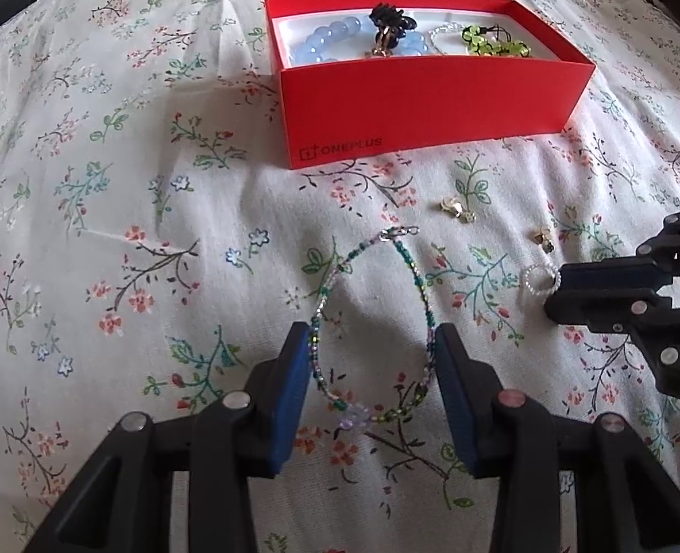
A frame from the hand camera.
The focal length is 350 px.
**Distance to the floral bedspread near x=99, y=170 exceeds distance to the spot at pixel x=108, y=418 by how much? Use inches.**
1.9 inches

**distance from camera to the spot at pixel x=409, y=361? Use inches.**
5.2 inches

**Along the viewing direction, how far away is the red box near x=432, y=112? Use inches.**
6.0 inches

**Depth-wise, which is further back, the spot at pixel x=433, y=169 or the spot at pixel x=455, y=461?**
the spot at pixel x=433, y=169

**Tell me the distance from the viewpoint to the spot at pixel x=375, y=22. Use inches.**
6.0 inches

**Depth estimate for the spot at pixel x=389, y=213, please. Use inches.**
6.3 inches

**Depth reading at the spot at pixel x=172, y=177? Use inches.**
6.2 inches

